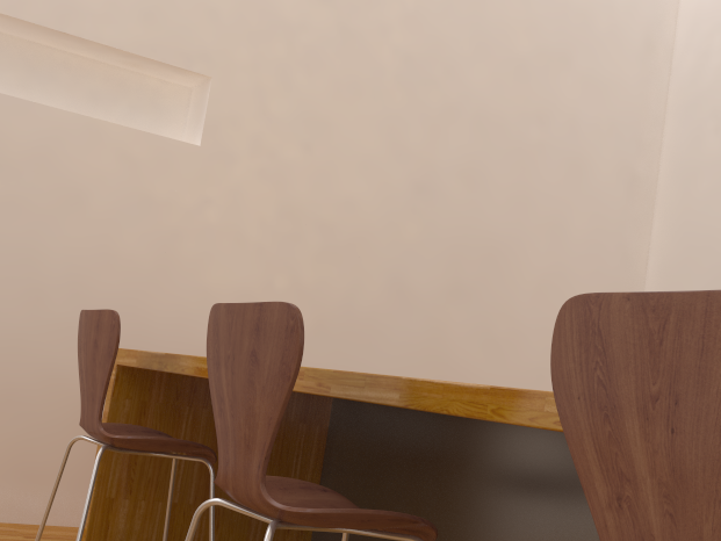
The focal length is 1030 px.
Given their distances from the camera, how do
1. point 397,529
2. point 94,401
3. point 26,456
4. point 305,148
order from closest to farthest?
point 397,529 → point 94,401 → point 26,456 → point 305,148

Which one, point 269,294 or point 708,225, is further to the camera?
point 708,225

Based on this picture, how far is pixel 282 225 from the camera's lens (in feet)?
12.9

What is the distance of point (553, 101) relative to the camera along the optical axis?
4573 mm

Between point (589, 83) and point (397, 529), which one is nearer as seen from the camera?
point (397, 529)

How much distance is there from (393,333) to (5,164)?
5.17ft

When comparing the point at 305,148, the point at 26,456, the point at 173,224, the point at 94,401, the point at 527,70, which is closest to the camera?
the point at 94,401

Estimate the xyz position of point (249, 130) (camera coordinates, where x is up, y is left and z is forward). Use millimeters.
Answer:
(521, 413, 3885)

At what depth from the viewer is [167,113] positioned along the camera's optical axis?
3.97m

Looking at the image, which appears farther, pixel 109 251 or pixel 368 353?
pixel 368 353

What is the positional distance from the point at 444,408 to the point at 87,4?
261cm

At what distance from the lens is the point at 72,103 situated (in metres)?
3.81

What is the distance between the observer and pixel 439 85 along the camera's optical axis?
4.29 metres

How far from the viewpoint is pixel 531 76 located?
14.8ft

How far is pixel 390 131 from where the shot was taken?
13.7ft

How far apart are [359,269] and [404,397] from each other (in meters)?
2.47

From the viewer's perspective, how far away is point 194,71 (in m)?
3.79

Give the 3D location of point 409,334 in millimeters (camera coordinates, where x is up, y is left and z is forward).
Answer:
(-262, -199, 4178)

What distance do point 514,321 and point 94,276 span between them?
1795mm

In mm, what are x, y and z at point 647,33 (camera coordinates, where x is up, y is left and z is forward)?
(1136, -1371, 4860)

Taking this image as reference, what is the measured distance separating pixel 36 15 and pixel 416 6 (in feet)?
4.95

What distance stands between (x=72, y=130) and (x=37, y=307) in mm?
609

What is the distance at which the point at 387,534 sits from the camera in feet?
5.54
